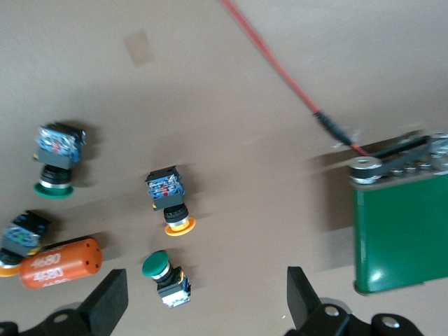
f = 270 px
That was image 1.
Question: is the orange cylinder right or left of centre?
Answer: left

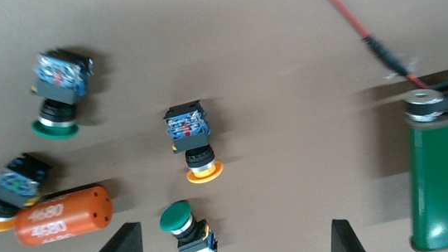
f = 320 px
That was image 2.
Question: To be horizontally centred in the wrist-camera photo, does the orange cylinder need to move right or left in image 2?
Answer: right

